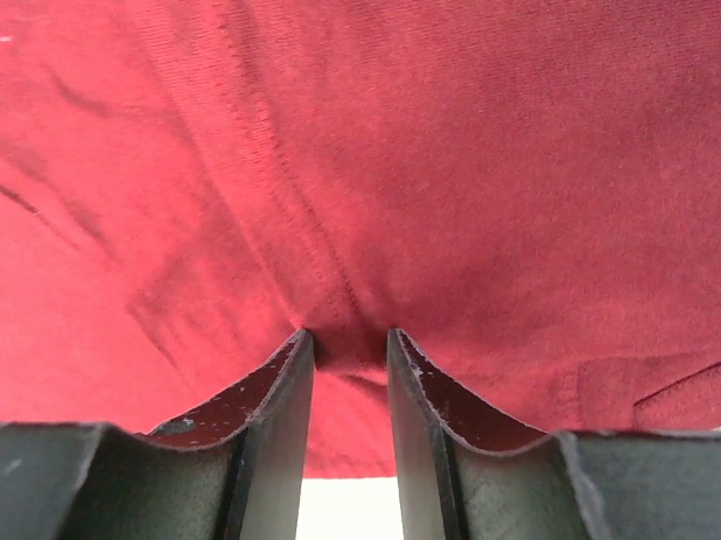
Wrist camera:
1. quick q: the surface at (398,40) under 7 centimeters from the cam? (yes/no)
no
2. Find the distance between the surface at (615,416) and the camera. In centimetres, please.
15.6 centimeters
3. The surface at (615,416) and the surface at (124,209): distance (centimetres)?
17.8 centimeters
4. How far is the surface at (641,11) from me, looking through this camera (centimetres)?
9.7 centimeters
5. Please report the distance between the lens and the surface at (124,209). In centimetres, please.
14.3 centimeters
